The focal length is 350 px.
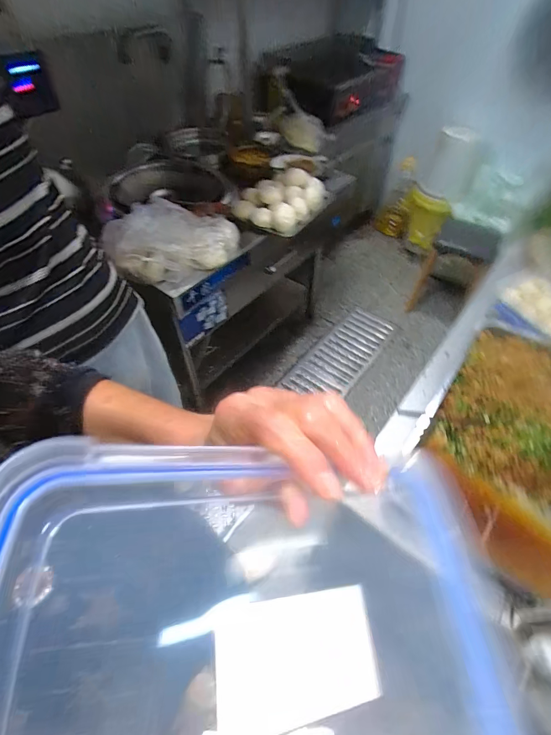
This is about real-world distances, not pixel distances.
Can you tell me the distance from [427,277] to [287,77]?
3.995 feet

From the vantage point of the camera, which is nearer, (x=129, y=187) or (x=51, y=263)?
(x=51, y=263)

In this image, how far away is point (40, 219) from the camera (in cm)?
50.7

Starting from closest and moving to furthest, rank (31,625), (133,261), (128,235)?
(31,625) → (128,235) → (133,261)

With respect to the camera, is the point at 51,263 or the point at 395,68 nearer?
the point at 51,263

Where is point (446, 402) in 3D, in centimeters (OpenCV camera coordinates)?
(33.9, 6.8, 69.6)

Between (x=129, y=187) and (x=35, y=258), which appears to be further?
(x=129, y=187)

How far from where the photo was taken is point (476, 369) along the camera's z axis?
70.8 centimetres

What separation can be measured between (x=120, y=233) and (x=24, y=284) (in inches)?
11.72

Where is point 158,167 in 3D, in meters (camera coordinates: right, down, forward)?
(-0.419, -0.717, 1.258)

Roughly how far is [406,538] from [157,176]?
1.332m

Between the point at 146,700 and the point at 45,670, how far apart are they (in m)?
0.077

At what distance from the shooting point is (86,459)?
0.492 feet

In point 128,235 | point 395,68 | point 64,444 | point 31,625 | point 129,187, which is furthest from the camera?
point 395,68

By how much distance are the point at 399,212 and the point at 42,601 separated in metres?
2.531

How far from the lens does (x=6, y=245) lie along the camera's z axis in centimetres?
49.2

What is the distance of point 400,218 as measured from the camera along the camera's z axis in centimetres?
229.7

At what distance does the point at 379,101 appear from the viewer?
1684 mm

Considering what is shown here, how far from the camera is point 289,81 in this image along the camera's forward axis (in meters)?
1.443

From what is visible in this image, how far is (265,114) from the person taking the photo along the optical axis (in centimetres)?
167.3

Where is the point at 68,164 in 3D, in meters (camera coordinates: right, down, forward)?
(-0.631, -0.617, 1.069)

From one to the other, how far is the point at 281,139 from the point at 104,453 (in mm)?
1686

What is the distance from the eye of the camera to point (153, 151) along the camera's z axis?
54.04 inches
